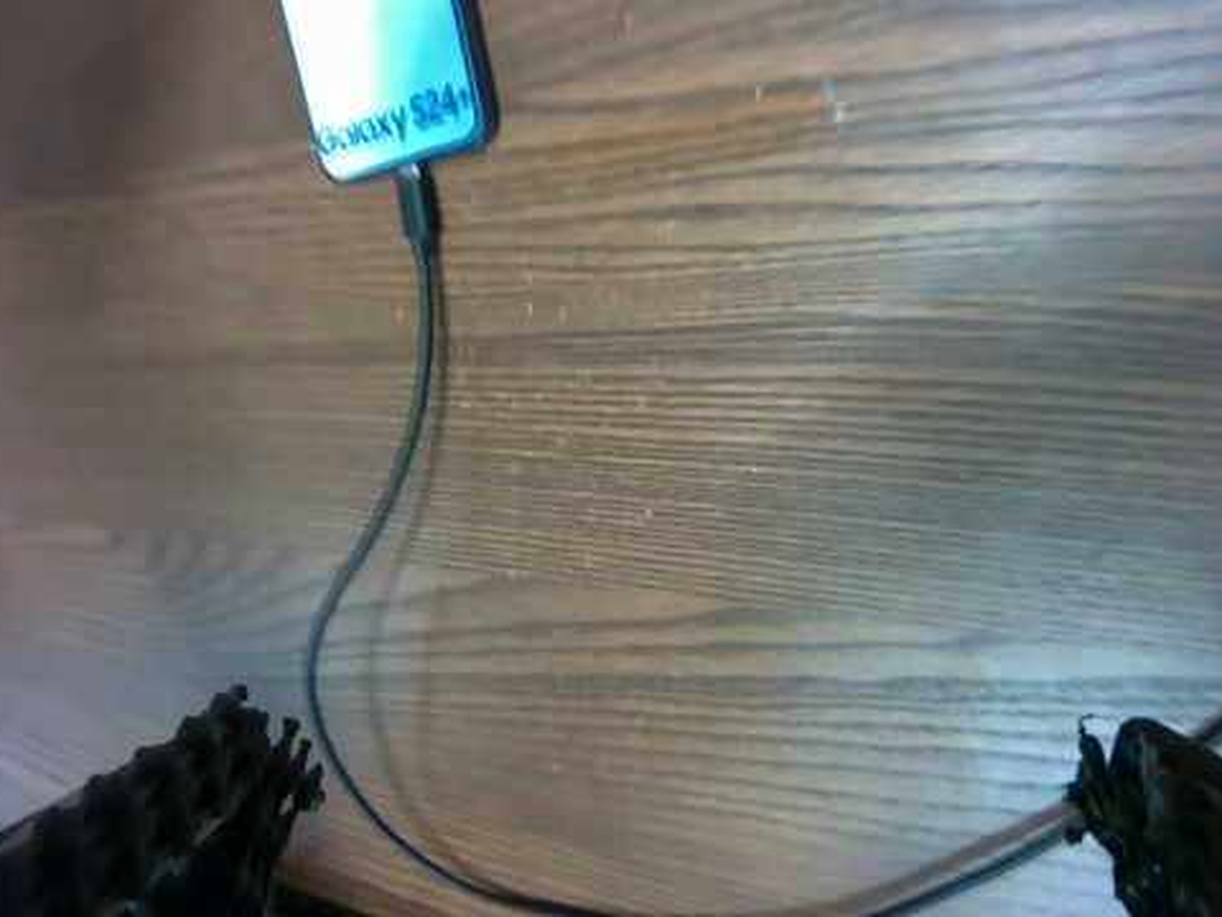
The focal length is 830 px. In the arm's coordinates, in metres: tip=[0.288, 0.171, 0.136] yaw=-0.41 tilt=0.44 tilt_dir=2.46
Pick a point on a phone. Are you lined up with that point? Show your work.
Phone: at (390, 54)
Spot straight below the gripper: (939, 431)
Gap right in the picture ≈ -0.175 m
Gap up in the picture ≈ 0.103 m
Picture right, in the arm's axes = (cos(yaw), sin(yaw)) = (cos(-0.41), sin(-0.41)) = (0.917, -0.399)
Picture up, in the arm's axes = (-sin(yaw), cos(yaw)) = (0.399, 0.917)
Move = gap right * picture right + gap up * picture up = -0.175 * (0.917, -0.399) + 0.103 * (0.399, 0.917) = (-0.119, 0.164) m
New position = tip + move = (0.288, 0.171) + (-0.119, 0.164) = (0.169, 0.335) m
Distance to move = sqrt((-0.119)^2 + 0.164^2) = 0.203 m
Lined up (within 0.02 m)? 0.203 >= 0.02, so no
